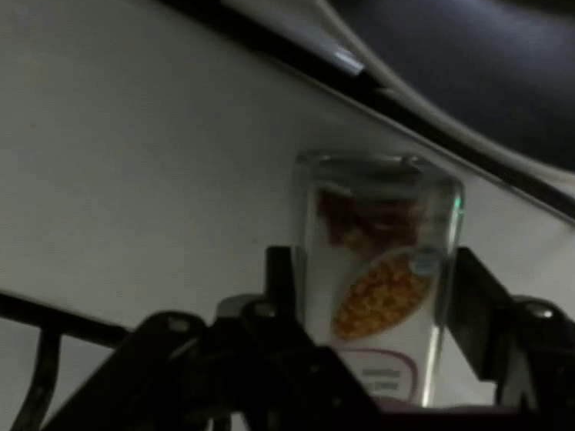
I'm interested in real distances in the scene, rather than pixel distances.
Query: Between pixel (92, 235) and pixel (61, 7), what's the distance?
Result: About 6.7 cm.
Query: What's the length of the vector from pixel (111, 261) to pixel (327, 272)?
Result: 7.2 cm or so.
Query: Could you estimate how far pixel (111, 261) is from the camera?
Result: Maybe 17.9 cm.
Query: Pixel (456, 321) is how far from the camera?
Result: Its depth is about 15.8 cm.
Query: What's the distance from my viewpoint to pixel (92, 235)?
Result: Looks like 17.4 cm.
